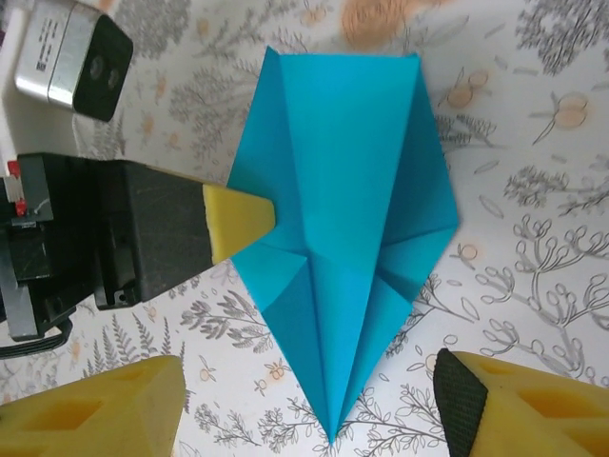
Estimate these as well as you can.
Width across the paper plane, please. [centimeters] Roughly is fine. Answer: 10
How long is the paper plane in centimeters? Roughly is fine. Answer: 17
What depth does the camera see the paper plane at in centimeters? Roughly is fine. Answer: 17
